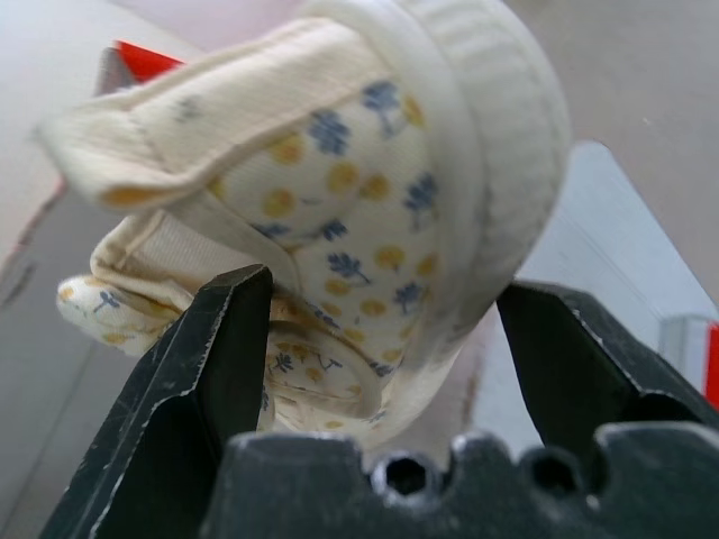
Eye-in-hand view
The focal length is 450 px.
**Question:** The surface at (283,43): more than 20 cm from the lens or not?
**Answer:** No

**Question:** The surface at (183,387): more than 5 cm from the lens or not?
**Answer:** Yes

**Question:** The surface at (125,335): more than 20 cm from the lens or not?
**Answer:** No

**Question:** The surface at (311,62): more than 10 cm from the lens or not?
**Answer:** No

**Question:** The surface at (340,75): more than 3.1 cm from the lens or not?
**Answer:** Yes

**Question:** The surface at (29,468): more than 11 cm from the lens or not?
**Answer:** Yes

